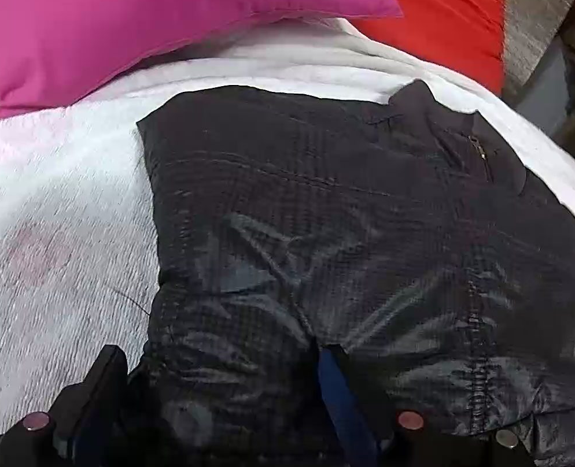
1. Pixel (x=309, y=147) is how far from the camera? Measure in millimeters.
188 millimeters
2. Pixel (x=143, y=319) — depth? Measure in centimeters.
13.9 centimeters
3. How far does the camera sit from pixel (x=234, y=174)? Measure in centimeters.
16.2 centimeters
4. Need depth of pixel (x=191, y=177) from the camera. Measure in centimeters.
15.7 centimeters
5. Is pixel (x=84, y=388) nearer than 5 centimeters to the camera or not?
no
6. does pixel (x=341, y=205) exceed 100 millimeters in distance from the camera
yes
